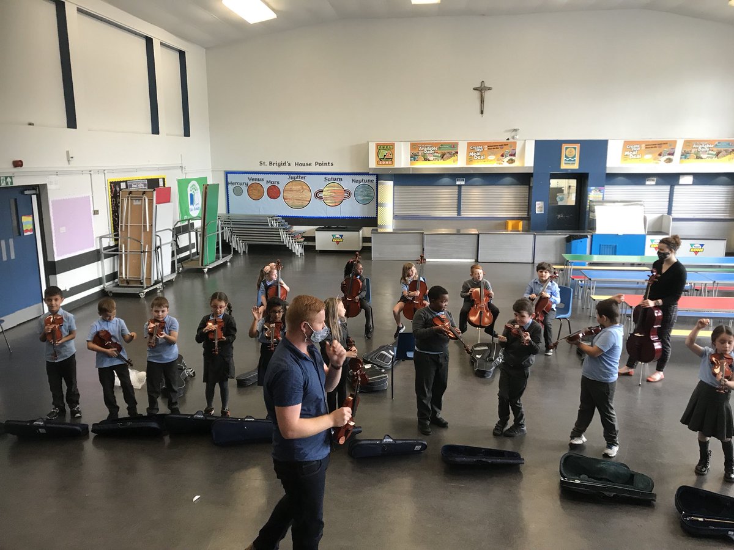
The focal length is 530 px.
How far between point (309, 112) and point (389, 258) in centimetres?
470

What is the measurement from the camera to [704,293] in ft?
29.5

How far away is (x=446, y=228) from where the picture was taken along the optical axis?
14.7m

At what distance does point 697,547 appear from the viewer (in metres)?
3.50

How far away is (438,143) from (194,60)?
699 centimetres

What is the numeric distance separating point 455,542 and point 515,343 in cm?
181

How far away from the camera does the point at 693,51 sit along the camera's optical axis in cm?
1319

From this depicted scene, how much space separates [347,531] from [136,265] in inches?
340

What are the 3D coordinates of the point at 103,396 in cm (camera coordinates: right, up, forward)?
(-293, -135, 590)

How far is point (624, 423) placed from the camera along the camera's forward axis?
5.19 metres

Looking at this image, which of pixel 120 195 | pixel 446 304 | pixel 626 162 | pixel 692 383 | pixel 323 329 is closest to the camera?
pixel 323 329

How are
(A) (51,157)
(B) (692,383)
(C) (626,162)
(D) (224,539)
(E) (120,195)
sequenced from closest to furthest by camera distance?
(D) (224,539)
(B) (692,383)
(A) (51,157)
(E) (120,195)
(C) (626,162)

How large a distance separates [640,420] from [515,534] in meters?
2.37

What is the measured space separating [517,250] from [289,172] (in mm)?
6765

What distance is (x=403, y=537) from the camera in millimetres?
3613

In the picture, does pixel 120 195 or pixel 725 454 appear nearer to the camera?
pixel 725 454

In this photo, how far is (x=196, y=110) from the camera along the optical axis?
14727mm

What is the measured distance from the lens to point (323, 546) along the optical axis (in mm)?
3510

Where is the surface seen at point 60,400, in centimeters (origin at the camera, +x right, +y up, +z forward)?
(-310, -127, 538)

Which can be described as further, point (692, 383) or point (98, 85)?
point (98, 85)

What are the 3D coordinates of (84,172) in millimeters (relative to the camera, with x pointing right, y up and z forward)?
(-5262, 1917, 9891)

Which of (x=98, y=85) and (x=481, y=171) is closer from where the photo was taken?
(x=98, y=85)

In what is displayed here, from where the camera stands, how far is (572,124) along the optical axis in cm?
1388
